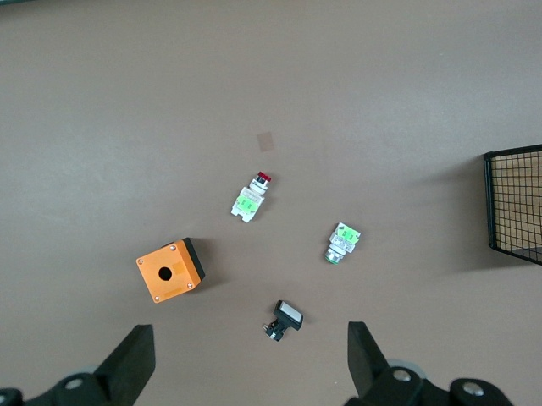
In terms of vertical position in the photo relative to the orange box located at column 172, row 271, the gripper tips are further down.
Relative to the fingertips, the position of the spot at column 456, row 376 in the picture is lower.
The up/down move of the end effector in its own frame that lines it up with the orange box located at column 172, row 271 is 2.6 inches down.
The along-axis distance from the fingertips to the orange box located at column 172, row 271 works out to 13.2 inches.
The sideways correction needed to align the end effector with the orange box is 5.8 inches to the left.
